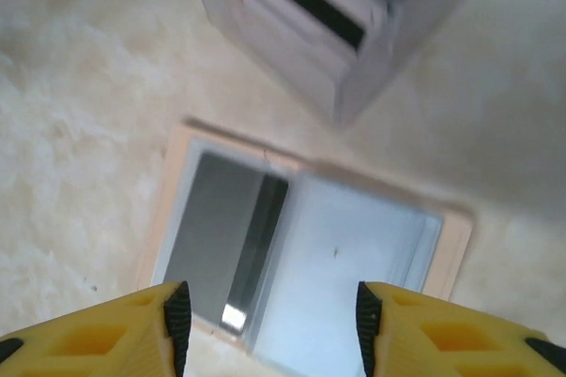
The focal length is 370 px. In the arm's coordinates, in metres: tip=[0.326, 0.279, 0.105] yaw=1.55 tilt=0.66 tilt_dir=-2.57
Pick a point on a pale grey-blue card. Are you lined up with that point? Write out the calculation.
Pale grey-blue card: at (356, 260)
Spot straight below the gripper: (344, 251)
Offset right in the picture ~ 0.005 m
Offset up in the picture ~ -0.003 m
Picture right, in the arm's axes = (cos(yaw), sin(yaw)) = (cos(1.55), sin(1.55)) = (0.021, 1.000)
Picture up, in the arm's axes = (-sin(yaw), cos(yaw)) = (-1.000, 0.021)
Move = offset right * picture right + offset up * picture up = 0.005 * (0.021, 1.000) + (-0.003) * (-1.000, 0.021) = (0.003, 0.005) m
New position = tip + move = (0.326, 0.279) + (0.003, 0.005) = (0.329, 0.284) m
Length of the move = sqrt(0.003**2 + 0.005**2) = 0.006 m
Lined up (within 0.02 m)? 0.006 < 0.02, so yes
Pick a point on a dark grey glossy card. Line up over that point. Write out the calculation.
Dark grey glossy card: at (210, 223)
Spot straight below the gripper: (344, 251)
Offset right in the picture ~ -0.072 m
Offset up in the picture ~ 0.011 m
Picture right, in the arm's axes = (cos(yaw), sin(yaw)) = (cos(1.55), sin(1.55)) = (0.021, 1.000)
Picture up, in the arm's axes = (-sin(yaw), cos(yaw)) = (-1.000, 0.021)
Move = offset right * picture right + offset up * picture up = -0.072 * (0.021, 1.000) + 0.011 * (-1.000, 0.021) = (-0.013, -0.072) m
New position = tip + move = (0.326, 0.279) + (-0.013, -0.072) = (0.313, 0.207) m
Length of the move = sqrt((-0.013)**2 + (-0.072)**2) = 0.073 m
Lined up already (within 0.02 m)? 0.073 >= 0.02, so no
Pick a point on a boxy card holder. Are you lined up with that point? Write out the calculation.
Boxy card holder: at (374, 72)
Spot straight below the gripper: (344, 251)
Offset right in the picture ~ 0.016 m
Offset up in the picture ~ 0.080 m
Picture right, in the arm's axes = (cos(yaw), sin(yaw)) = (cos(1.55), sin(1.55)) = (0.021, 1.000)
Picture up, in the arm's axes = (-sin(yaw), cos(yaw)) = (-1.000, 0.021)
Move = offset right * picture right + offset up * picture up = 0.016 * (0.021, 1.000) + 0.080 * (-1.000, 0.021) = (-0.080, 0.018) m
New position = tip + move = (0.326, 0.279) + (-0.080, 0.018) = (0.246, 0.297) m
Length of the move = sqrt((-0.080)**2 + 0.018**2) = 0.082 m
Lined up (within 0.02 m)? 0.082 >= 0.02, so no
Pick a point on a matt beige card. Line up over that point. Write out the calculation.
Matt beige card: at (169, 202)
Spot straight below the gripper: (344, 251)
Offset right in the picture ~ -0.099 m
Offset up in the picture ~ 0.022 m
Picture right, in the arm's axes = (cos(yaw), sin(yaw)) = (cos(1.55), sin(1.55)) = (0.021, 1.000)
Picture up, in the arm's axes = (-sin(yaw), cos(yaw)) = (-1.000, 0.021)
Move = offset right * picture right + offset up * picture up = -0.099 * (0.021, 1.000) + 0.022 * (-1.000, 0.021) = (-0.024, -0.099) m
New position = tip + move = (0.326, 0.279) + (-0.024, -0.099) = (0.302, 0.180) m
Length of the move = sqrt((-0.024)**2 + (-0.099)**2) = 0.102 m
Lined up already (within 0.02 m)? 0.102 >= 0.02, so no
